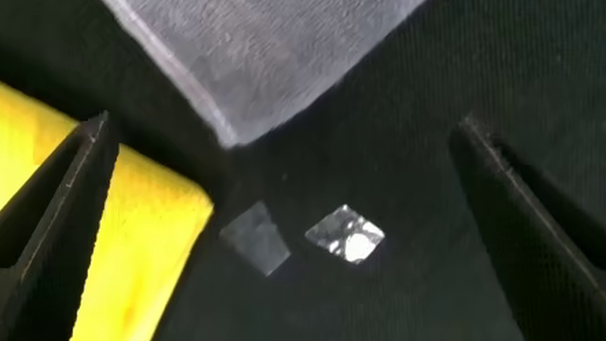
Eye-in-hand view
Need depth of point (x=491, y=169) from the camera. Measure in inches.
4.1 inches.
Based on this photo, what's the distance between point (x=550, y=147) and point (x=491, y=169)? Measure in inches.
4.0 inches.
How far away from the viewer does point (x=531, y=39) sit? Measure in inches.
6.9 inches.
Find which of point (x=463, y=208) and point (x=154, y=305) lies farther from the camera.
Point (x=463, y=208).
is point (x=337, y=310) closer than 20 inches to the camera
Yes.
